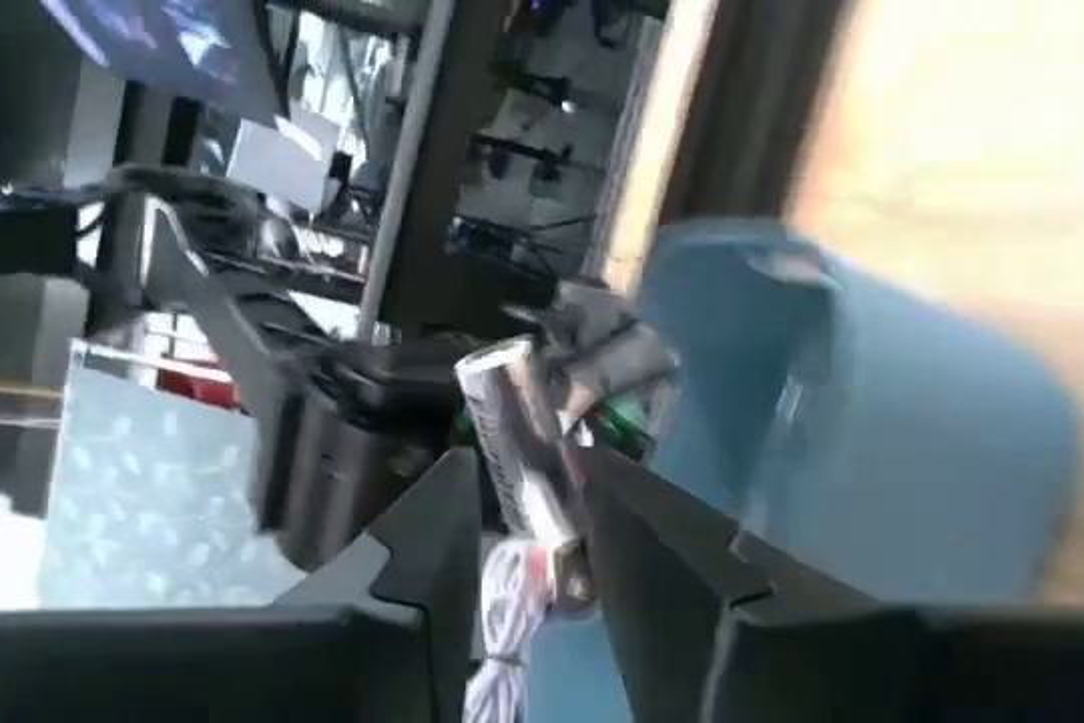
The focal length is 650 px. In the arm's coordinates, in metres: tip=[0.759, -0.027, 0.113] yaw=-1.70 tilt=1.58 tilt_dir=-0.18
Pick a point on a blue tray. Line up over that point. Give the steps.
Blue tray: pixel (868, 442)
Where the gripper would land: (893, 556)
Gap right in the image: about 0.019 m (measured in the arm's xy plane; from this camera angle, the point appears left of the landing spot)
Gap up in the image: about 0.000 m
Image right, in the arm's axes = (cos(yaw), sin(yaw)) = (cos(-1.70), sin(-1.70)) = (-0.129, -0.992)
Image up, in the arm's axes = (-sin(yaw), cos(yaw)) = (0.992, -0.129)
Move = gap right * image right + gap up * image up = 0.019 * (-0.129, -0.992) + 0.000 * (0.992, -0.129) = (-0.002, -0.019) m
Goal = tip + move = (0.759, -0.027) + (-0.002, -0.019) = (0.757, -0.046) m
Distance to move = sqrt((-0.002)^2 + (-0.019)^2) = 0.019 m
Lined up already (within 0.02 m)? 0.019 < 0.02, so yes
